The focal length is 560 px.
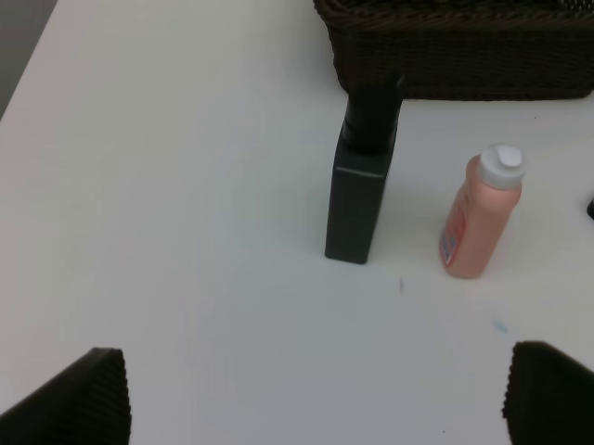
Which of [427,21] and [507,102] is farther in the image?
[507,102]

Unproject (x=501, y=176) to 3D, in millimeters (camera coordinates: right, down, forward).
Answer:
(127, -27, 351)

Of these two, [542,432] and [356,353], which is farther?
[356,353]

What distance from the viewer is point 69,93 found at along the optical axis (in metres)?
0.54

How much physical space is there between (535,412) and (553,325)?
34.3 centimetres

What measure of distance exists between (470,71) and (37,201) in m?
0.39

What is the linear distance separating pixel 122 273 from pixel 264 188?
5.23 inches

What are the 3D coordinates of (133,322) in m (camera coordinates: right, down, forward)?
(-0.117, 0.073, 0.407)

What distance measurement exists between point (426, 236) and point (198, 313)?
18.9 centimetres

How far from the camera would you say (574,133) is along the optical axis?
52.1 centimetres

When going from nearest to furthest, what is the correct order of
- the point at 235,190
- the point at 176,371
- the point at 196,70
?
the point at 176,371
the point at 235,190
the point at 196,70

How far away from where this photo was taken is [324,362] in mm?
392

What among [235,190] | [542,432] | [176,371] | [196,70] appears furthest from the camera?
[196,70]

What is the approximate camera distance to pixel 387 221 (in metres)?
0.46

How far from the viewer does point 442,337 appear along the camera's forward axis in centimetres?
40.4

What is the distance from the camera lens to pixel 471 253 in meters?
0.40

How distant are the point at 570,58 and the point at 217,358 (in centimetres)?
38.7

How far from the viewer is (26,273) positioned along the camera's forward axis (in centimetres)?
42.9

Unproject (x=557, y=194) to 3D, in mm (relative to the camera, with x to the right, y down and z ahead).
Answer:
(220, -22, 480)

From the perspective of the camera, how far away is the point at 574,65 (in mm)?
498

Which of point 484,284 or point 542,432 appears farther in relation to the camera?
point 484,284

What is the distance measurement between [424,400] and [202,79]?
360mm

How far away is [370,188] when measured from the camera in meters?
0.36
